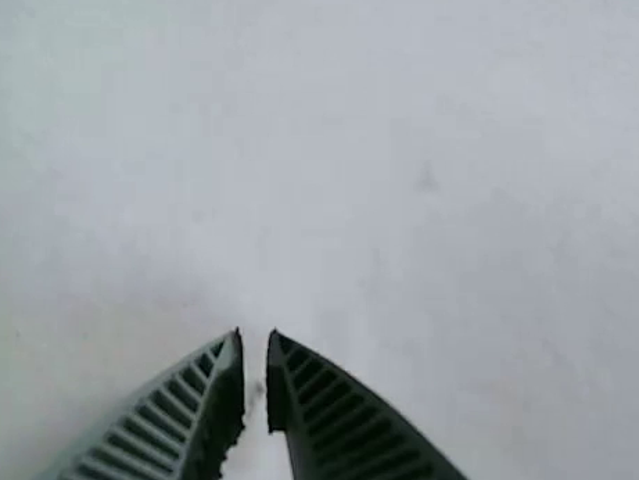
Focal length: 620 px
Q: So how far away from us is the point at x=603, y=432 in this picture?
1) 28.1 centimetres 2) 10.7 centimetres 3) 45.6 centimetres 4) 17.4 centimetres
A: 4) 17.4 centimetres
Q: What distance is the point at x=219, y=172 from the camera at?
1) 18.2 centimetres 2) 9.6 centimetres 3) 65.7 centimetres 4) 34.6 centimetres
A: 1) 18.2 centimetres
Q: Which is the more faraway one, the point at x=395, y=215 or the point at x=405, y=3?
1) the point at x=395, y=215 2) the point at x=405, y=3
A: 2) the point at x=405, y=3
